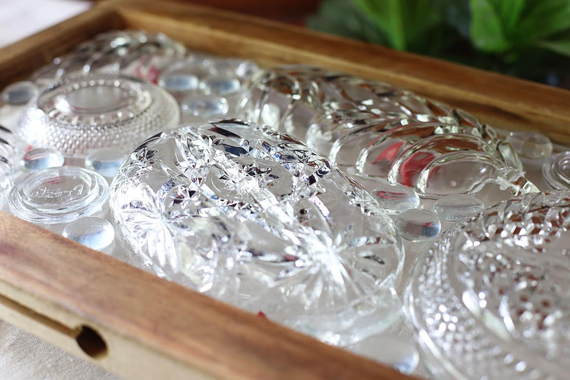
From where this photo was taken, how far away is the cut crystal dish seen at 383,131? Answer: 598 mm
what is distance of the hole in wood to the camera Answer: 489 mm
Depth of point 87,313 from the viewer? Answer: 463 mm
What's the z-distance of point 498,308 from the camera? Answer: 462 mm
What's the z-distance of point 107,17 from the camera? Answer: 802 mm
